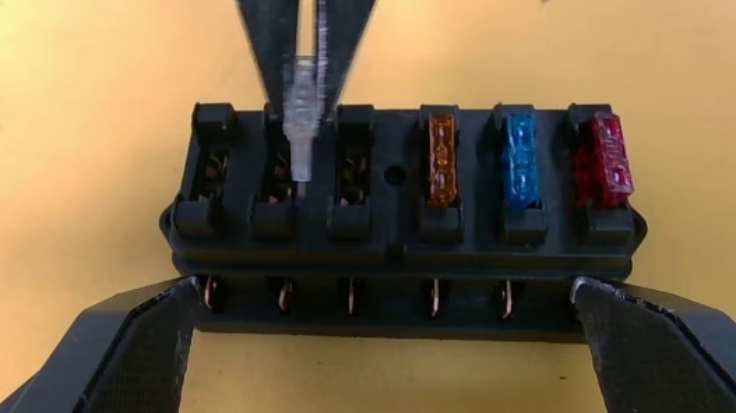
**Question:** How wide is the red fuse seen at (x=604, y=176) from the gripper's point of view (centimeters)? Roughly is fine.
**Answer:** 1 centimeter

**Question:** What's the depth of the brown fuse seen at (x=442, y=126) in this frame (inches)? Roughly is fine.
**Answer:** 4 inches

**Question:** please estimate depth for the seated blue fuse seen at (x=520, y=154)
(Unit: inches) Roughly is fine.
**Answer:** 4 inches

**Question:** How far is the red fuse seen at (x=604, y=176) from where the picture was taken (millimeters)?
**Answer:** 103 millimeters

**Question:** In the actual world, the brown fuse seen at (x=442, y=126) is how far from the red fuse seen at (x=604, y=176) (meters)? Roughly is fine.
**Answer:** 0.03 meters

